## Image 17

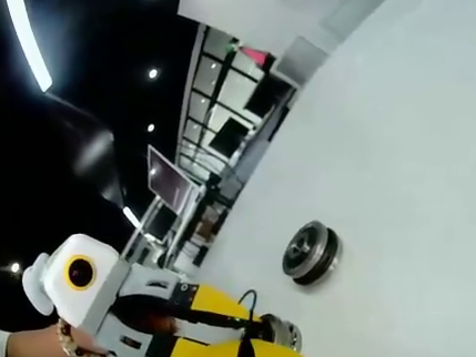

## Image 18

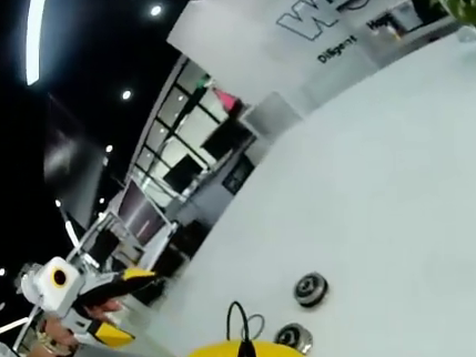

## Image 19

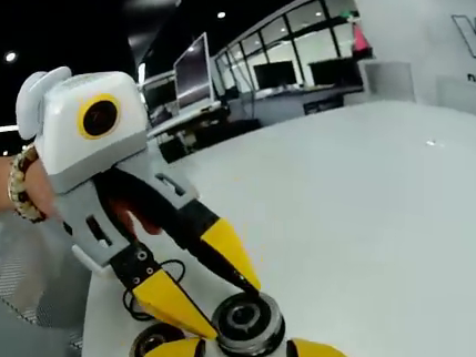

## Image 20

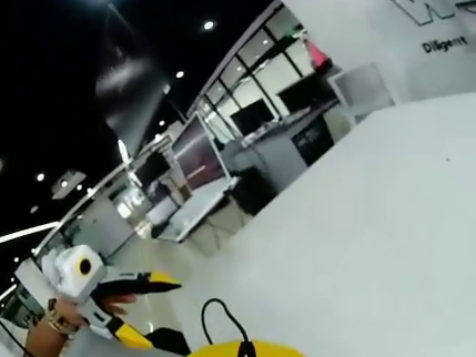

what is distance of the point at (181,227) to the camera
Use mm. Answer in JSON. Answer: {"value_mm": 661}
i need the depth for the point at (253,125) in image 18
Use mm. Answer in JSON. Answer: {"value_mm": 1997}
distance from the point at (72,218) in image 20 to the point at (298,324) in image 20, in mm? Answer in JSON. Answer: {"value_mm": 5987}
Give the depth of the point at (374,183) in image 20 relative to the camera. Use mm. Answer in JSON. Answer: {"value_mm": 453}
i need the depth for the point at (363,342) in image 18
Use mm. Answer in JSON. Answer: {"value_mm": 148}
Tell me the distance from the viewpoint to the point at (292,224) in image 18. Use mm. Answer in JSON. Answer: {"value_mm": 427}
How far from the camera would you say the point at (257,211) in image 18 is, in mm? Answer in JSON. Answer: {"value_mm": 618}
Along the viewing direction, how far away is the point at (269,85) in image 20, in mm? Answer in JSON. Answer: {"value_mm": 4038}
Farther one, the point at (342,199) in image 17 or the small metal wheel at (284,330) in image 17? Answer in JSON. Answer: {"value": "point at (342,199) in image 17"}
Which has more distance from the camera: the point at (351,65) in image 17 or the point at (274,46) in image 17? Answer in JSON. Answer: {"value": "point at (274,46) in image 17"}
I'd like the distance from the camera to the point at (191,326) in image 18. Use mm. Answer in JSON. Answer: {"value_mm": 398}
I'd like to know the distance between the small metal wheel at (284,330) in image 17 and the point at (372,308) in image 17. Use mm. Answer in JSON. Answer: {"value_mm": 52}
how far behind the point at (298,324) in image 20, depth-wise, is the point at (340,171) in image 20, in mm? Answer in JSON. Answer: {"value_mm": 361}
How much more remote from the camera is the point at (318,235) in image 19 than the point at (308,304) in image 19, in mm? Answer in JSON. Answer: {"value_mm": 63}
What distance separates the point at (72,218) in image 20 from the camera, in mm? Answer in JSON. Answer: {"value_mm": 4597}
